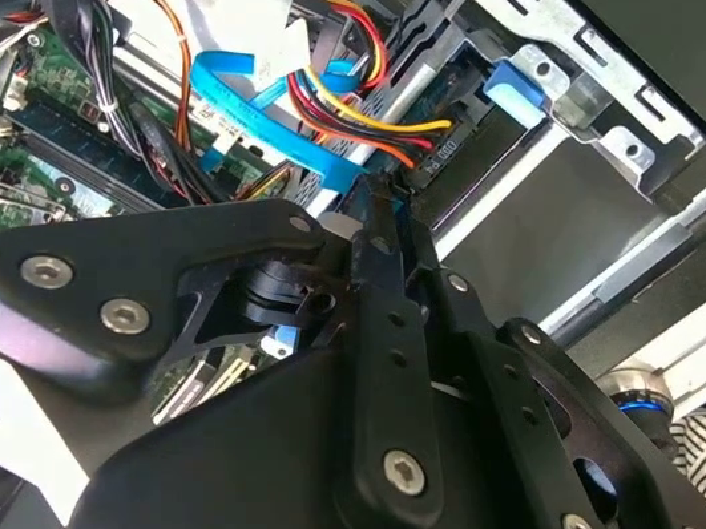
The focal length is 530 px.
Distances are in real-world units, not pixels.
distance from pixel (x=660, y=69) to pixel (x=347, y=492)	11.6 centimetres
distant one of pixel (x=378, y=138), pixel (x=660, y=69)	Pixel (x=378, y=138)
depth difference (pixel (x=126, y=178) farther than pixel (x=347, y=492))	22.6 centimetres
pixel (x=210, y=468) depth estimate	6.1 centimetres
